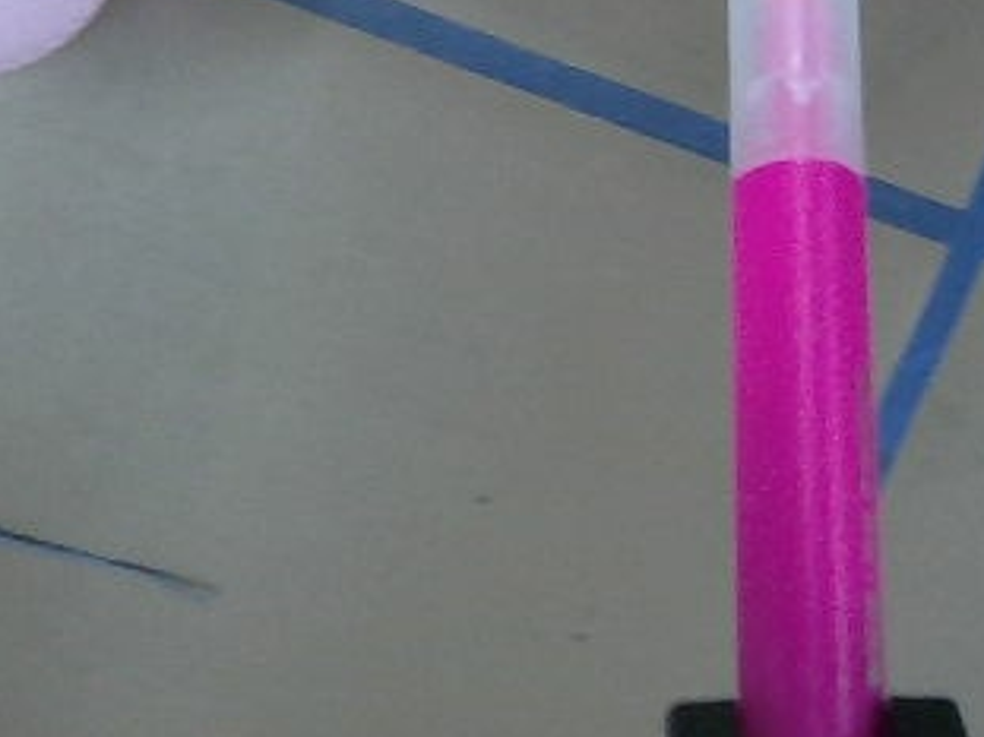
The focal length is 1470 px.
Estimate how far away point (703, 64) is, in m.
0.355
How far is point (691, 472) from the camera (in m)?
0.382
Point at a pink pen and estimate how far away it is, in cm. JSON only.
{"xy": [811, 691], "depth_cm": 14.5}
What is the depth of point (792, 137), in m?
0.161
